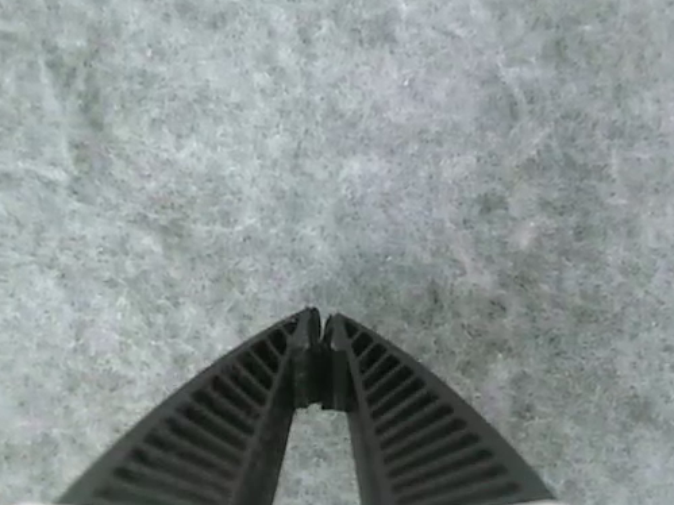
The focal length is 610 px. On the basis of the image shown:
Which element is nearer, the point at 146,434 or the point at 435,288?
the point at 146,434

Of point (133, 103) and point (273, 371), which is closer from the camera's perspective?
point (273, 371)

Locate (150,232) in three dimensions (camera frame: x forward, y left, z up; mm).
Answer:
(153, 46, 5)

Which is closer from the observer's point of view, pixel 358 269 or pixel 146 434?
pixel 146 434

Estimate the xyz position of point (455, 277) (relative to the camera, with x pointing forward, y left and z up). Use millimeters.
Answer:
(163, -32, -7)

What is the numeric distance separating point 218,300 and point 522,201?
85 millimetres

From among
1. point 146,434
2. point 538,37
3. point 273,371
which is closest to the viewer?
point 146,434

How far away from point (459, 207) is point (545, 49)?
0.168 feet

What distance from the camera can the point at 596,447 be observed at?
16.8cm

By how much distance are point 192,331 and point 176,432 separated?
0.057m

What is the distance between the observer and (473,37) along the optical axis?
0.544 ft

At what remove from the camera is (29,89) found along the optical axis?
149 millimetres

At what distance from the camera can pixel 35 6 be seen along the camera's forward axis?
15.0cm

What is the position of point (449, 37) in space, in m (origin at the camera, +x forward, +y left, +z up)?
(0.165, -0.031, 0.059)

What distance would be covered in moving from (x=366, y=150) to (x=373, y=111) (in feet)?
0.035

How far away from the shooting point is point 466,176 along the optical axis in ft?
0.539

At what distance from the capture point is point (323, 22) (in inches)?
6.32

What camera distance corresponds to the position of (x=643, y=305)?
171 mm

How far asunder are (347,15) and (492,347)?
0.097 metres

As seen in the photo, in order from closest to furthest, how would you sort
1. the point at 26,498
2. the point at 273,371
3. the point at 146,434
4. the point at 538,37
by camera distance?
the point at 146,434 < the point at 273,371 < the point at 26,498 < the point at 538,37

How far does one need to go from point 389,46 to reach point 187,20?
5.3 cm

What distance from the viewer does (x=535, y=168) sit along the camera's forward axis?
0.167 m

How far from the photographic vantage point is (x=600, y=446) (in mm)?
168
